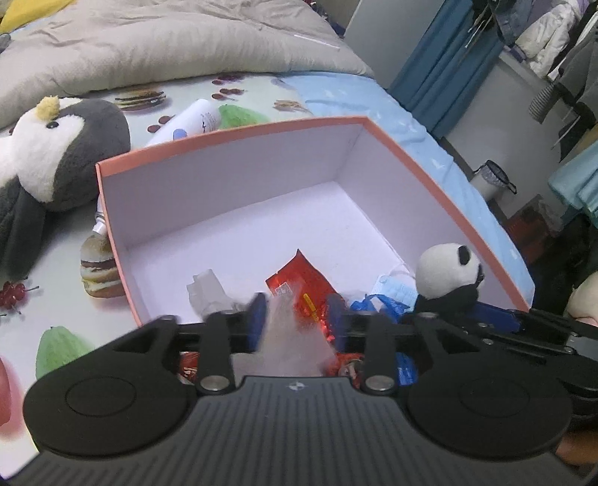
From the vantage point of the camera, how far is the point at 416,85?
1891 mm

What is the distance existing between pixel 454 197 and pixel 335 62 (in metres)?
0.483

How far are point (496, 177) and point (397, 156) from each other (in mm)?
1754

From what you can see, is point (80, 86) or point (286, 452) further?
point (80, 86)

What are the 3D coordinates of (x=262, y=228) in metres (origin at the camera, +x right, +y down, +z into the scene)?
(-0.041, -0.007, 0.325)

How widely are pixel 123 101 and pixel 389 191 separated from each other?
450 millimetres

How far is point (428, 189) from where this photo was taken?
293 millimetres

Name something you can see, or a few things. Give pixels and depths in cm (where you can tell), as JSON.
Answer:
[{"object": "red wrapper", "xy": [299, 277], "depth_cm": 27.0}, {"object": "white tube", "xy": [194, 120], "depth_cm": 32.3}, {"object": "crumpled white bag", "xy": [209, 292], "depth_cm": 25.8}, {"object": "blue mask", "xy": [392, 292]}, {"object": "clear plastic packet", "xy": [288, 337]}, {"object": "grey penguin plush", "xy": [56, 161]}]

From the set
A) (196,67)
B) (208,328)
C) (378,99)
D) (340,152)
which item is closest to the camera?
(208,328)

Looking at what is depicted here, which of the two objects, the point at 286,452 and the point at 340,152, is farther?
the point at 340,152

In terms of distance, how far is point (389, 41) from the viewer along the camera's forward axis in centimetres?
160.0

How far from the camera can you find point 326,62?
64.8 cm

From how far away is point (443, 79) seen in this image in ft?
5.395

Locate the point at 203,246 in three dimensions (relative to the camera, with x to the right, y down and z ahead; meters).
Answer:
(-0.101, 0.013, 0.289)

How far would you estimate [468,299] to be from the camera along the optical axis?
17.5 centimetres

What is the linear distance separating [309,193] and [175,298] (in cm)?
22.1

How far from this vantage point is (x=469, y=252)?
0.186 meters

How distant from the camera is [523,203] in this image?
155.8 centimetres
